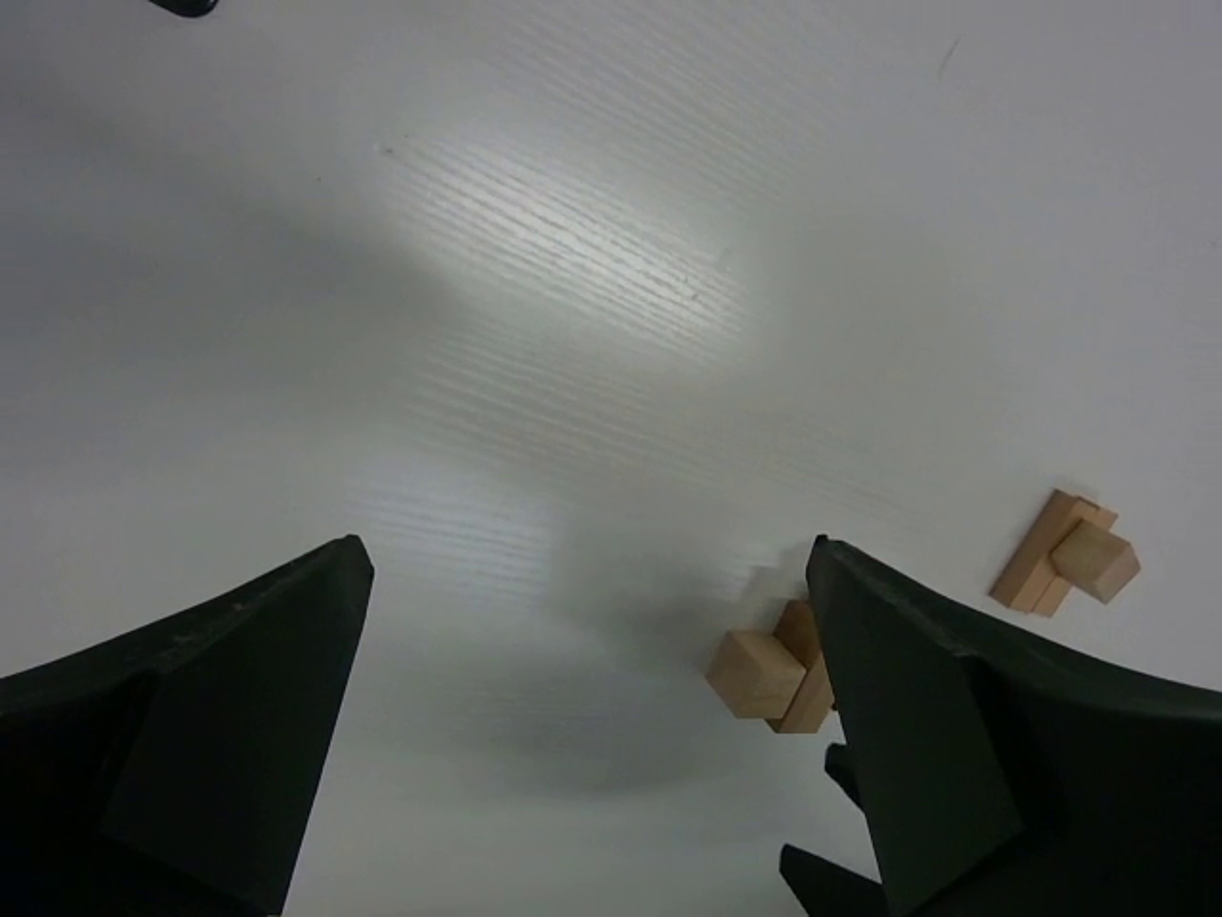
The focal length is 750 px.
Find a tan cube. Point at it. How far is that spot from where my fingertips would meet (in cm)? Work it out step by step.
Where the fingertips would meet: pixel (584, 552), depth ≈ 14.9 cm
Tan cube: pixel (757, 677), depth ≈ 34.2 cm
Forward = object depth − fingertip depth = 34.2 − 14.9 = 19.3 cm
Right of the fingertips ≈ 7.0 cm
Down from the fingertips ≈ 8.1 cm
Distance = √(forward² + right² + down²) = √(19.3² + 7.0² + 8.1²) = 22.1 cm
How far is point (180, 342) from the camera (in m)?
0.213
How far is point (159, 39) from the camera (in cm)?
18.4
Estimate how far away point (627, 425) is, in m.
0.289
